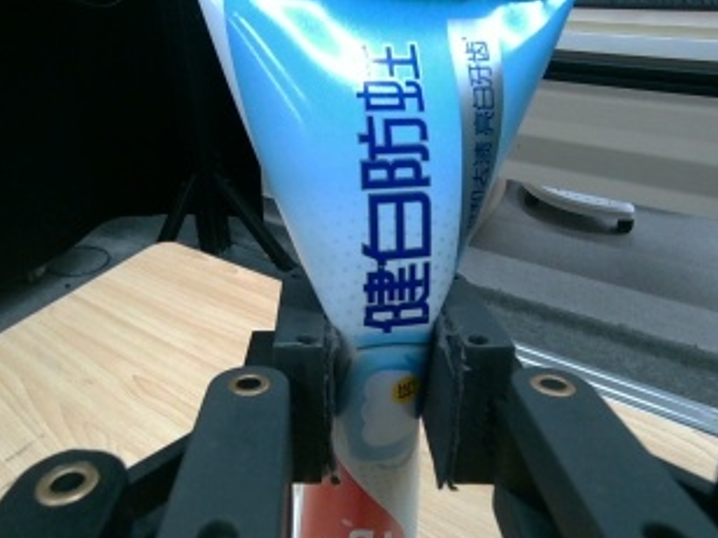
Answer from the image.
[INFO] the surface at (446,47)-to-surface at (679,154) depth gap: 119.6 centimeters
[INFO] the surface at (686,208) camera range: 131.9 centimeters
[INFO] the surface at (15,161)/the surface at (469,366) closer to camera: the surface at (469,366)
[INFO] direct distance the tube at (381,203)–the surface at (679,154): 144.3 centimeters
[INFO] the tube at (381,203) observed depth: 7.4 centimeters
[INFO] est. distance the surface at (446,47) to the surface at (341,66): 1.5 centimeters
